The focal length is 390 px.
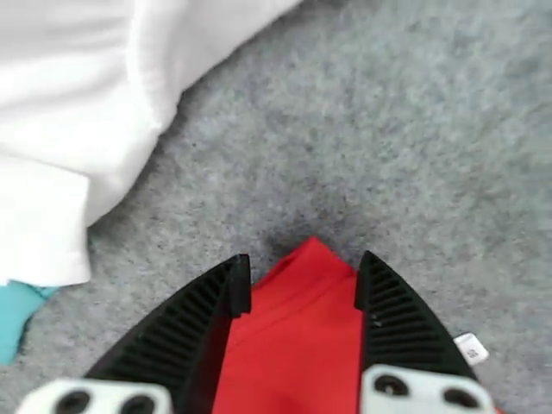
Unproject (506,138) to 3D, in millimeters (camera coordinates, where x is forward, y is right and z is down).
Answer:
(103, 63, -17)

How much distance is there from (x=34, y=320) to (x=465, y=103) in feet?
0.57

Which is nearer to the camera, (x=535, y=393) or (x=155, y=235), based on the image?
(x=155, y=235)

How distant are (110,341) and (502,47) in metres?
0.17

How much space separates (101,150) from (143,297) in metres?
0.07

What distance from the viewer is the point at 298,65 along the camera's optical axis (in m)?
0.10

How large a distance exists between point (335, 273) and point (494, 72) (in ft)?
0.23

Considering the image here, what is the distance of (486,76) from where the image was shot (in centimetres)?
9.6

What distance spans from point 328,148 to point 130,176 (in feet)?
0.18

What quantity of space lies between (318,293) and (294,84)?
68mm

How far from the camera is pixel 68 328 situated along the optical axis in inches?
6.37

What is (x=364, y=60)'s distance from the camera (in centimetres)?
9.7

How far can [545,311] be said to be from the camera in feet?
0.43

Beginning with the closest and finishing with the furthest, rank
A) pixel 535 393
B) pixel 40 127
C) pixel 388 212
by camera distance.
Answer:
pixel 40 127 → pixel 388 212 → pixel 535 393

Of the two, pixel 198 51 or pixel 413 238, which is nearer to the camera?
pixel 198 51

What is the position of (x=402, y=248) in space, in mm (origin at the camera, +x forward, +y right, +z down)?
(125, 43, 14)

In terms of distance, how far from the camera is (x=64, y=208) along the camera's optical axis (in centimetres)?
9.9

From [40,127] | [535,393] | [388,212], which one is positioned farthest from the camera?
[535,393]

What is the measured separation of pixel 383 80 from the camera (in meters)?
0.10

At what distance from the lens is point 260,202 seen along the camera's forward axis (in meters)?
0.12

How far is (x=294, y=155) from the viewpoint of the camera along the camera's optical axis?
11.2 centimetres

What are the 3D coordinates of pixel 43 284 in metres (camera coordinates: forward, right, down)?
(0.118, -0.067, 0.024)
